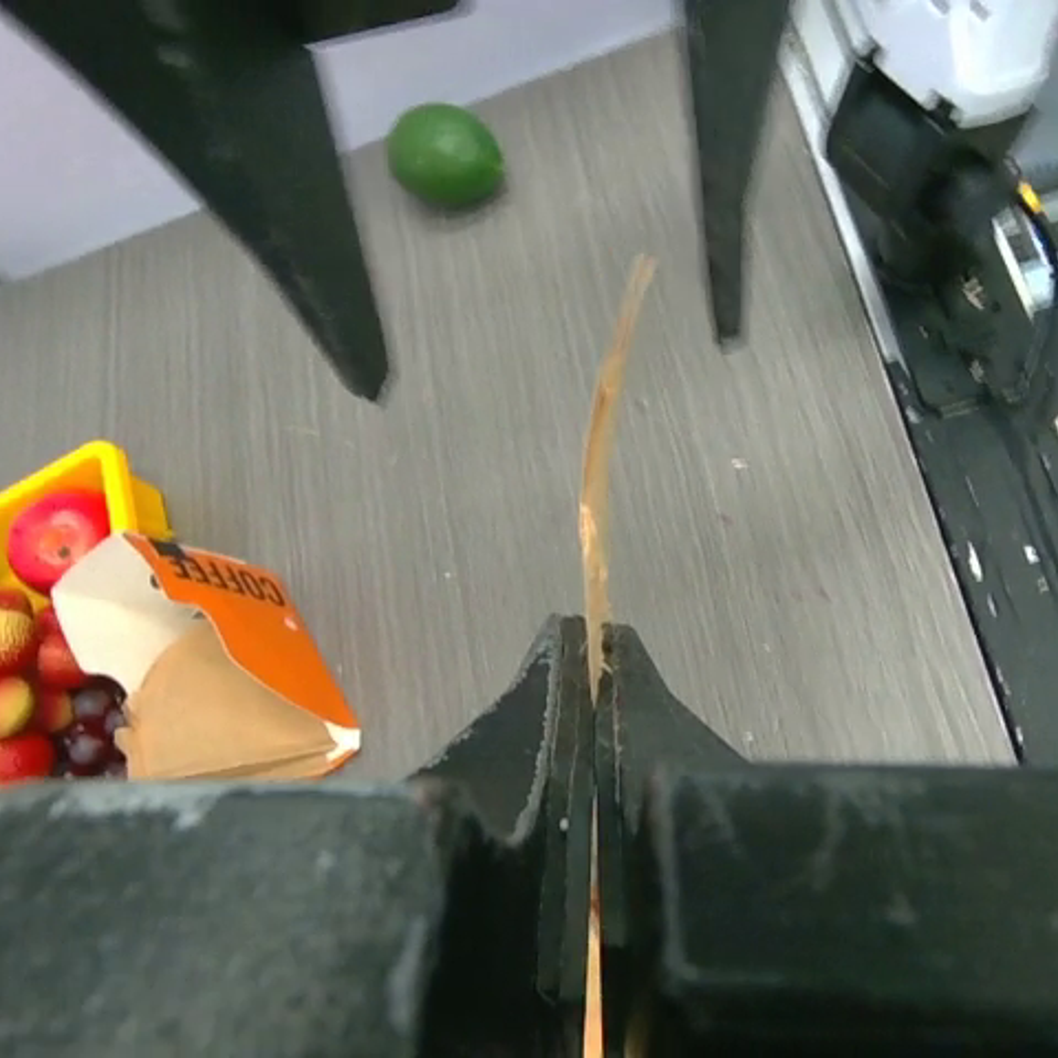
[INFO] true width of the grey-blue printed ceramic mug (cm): grey-blue printed ceramic mug not visible
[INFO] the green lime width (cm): 8
